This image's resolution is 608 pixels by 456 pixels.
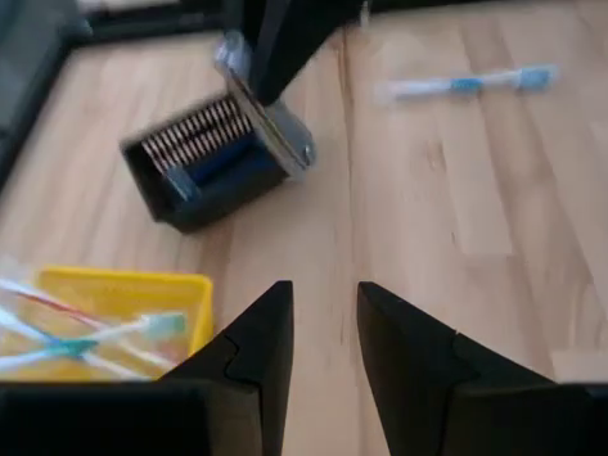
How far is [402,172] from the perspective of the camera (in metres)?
0.404

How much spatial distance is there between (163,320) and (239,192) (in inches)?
5.17

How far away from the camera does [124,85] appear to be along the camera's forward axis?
0.528 m

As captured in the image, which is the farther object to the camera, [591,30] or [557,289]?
[591,30]

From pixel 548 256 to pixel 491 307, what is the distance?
0.068 meters

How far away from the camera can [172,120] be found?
0.405 m

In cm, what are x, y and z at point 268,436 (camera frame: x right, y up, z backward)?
(-0.6, -3.5, -6.9)

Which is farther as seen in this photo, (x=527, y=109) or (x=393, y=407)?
(x=527, y=109)

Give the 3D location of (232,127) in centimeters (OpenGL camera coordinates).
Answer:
(-7.7, 10.6, -44.1)

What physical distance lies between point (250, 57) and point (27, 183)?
40.8 cm

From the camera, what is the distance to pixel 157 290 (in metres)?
0.321

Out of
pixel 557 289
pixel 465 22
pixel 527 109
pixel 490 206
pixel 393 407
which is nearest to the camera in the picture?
pixel 393 407

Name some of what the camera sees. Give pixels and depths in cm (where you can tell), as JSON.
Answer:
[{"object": "black basket", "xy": [202, 176], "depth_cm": 41.8}, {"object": "small flat silvery tube", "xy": [266, 114]}]

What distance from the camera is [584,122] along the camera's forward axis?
1.346 feet

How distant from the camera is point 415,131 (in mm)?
429

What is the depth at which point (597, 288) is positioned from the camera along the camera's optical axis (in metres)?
0.325

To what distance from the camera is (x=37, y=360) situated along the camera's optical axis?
0.285m

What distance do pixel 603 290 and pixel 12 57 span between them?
289.0 cm
